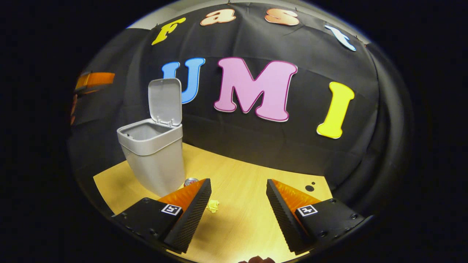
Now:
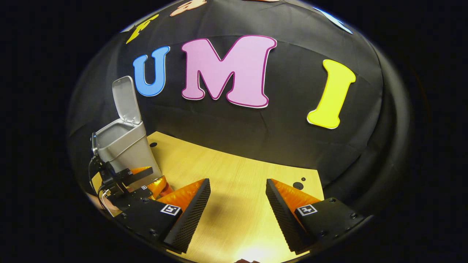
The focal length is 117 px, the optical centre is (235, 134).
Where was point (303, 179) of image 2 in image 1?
[312, 183]
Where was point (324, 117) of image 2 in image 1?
[330, 129]
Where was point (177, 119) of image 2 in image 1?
[202, 128]
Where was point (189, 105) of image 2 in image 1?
[218, 115]
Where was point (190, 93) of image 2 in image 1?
[222, 105]
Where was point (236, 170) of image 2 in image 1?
[255, 176]
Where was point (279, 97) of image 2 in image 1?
[296, 112]
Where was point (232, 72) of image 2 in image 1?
[262, 91]
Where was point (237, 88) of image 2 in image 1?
[265, 105]
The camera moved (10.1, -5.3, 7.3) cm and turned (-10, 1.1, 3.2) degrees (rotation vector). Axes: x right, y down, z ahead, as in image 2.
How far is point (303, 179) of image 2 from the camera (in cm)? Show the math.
Match in image 1: (312, 183)
Lens distortion: too large to triangulate
Estimated depth: about 47.0 cm
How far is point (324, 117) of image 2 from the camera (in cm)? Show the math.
Match in image 1: (330, 129)
Lens distortion: too large to triangulate
Estimated depth: about 33.7 cm
